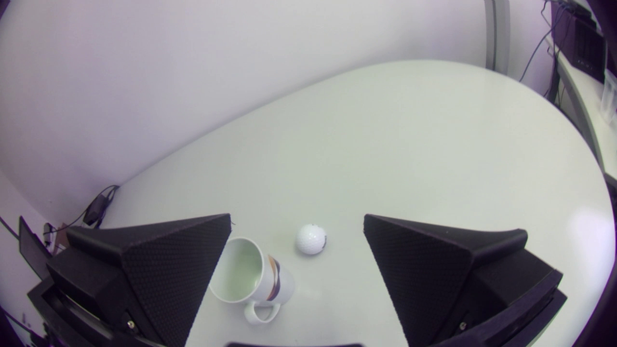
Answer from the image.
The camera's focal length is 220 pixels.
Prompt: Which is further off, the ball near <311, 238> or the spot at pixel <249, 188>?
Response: The farther one is the spot at pixel <249, 188>.

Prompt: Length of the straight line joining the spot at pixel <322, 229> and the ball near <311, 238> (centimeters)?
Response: I get 4.3cm.

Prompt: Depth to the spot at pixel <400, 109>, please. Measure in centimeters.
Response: The camera is 41.3cm from the spot at pixel <400, 109>.

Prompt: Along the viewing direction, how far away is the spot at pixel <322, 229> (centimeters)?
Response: Somewhere near 32.0cm.

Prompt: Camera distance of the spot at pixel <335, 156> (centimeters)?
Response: Around 40.2cm.

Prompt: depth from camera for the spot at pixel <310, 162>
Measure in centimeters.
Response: That's 41.9cm.

